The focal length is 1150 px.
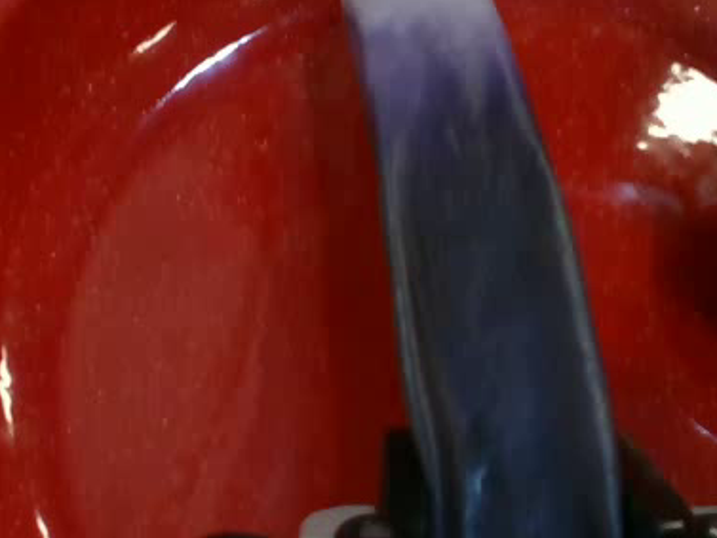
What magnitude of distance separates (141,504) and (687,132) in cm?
13.9

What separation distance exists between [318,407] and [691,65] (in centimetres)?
11.1

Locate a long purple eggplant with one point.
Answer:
(489, 316)

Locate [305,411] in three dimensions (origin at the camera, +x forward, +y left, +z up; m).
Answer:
(0.235, 0.011, -0.029)

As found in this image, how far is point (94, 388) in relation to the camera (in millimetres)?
237

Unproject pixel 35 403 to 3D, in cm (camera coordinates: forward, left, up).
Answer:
(23.4, 6.7, -2.8)

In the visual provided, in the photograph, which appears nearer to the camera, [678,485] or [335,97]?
[678,485]

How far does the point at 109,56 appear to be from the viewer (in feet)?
0.83

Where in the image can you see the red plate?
(71,409)

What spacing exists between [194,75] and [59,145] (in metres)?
0.03

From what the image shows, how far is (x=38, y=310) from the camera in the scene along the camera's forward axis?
24.0 centimetres

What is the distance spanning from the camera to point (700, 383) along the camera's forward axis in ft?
0.77

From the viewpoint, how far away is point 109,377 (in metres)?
0.24

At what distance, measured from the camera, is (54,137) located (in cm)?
24.9

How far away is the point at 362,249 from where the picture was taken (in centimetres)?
24.7

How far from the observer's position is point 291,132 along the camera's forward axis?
25.7cm

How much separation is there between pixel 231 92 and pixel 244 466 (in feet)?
0.28

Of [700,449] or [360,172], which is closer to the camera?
[700,449]
